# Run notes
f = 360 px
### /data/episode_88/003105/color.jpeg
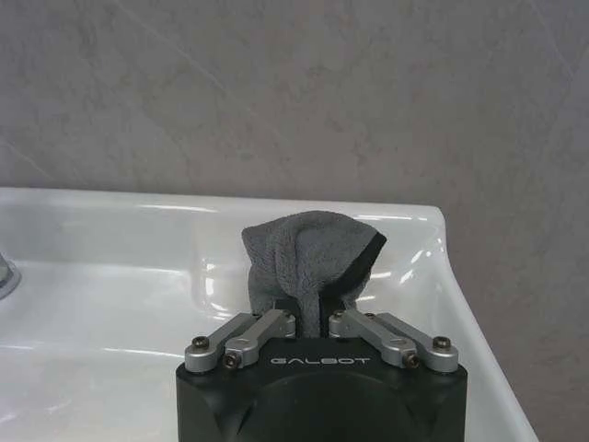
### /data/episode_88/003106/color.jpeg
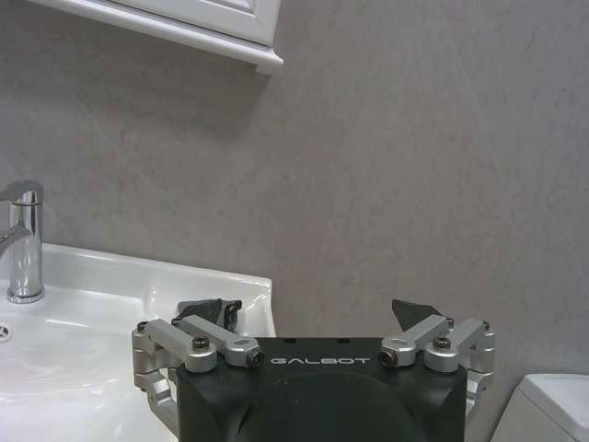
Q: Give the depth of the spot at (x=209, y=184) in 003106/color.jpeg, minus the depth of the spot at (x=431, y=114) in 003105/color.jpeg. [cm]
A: 34.5 cm
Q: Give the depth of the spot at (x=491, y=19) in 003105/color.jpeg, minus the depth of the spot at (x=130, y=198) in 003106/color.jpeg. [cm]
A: -36.9 cm
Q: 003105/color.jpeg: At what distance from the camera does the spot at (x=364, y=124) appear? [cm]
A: 29.8 cm
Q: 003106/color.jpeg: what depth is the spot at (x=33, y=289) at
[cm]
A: 56.4 cm
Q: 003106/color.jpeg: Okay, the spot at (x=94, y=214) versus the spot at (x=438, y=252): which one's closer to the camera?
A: the spot at (x=94, y=214)
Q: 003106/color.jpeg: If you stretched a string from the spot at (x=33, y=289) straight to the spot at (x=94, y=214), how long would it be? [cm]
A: 14.8 cm
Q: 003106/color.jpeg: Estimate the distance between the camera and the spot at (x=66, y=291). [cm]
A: 61.4 cm
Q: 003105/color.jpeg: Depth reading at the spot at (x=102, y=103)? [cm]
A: 29.1 cm
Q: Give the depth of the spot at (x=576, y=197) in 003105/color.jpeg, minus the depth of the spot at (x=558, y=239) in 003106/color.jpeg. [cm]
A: -44.7 cm
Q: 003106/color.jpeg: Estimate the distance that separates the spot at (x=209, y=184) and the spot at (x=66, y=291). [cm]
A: 30.6 cm
